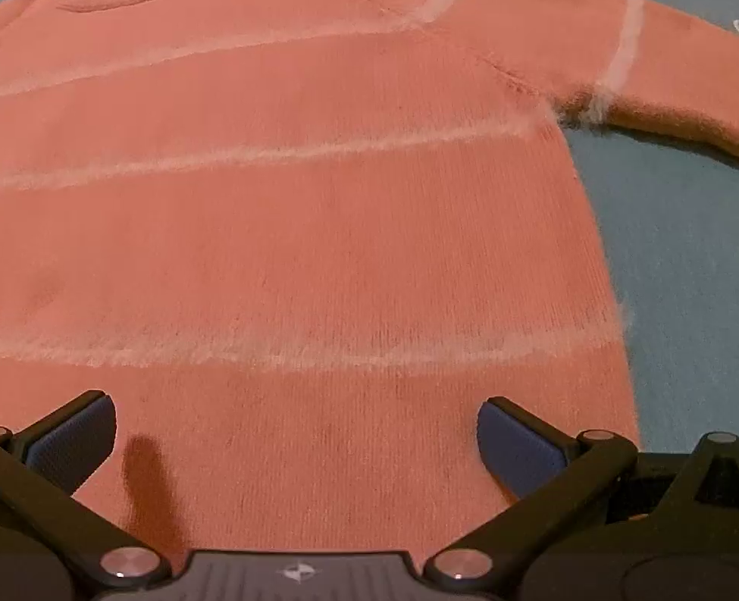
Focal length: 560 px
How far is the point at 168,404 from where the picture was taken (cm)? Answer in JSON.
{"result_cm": 16.0}
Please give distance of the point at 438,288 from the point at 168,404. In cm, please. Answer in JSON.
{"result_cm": 9.0}
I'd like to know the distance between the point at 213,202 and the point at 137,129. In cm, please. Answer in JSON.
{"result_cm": 7.0}
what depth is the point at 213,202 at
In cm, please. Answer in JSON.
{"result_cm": 20.3}
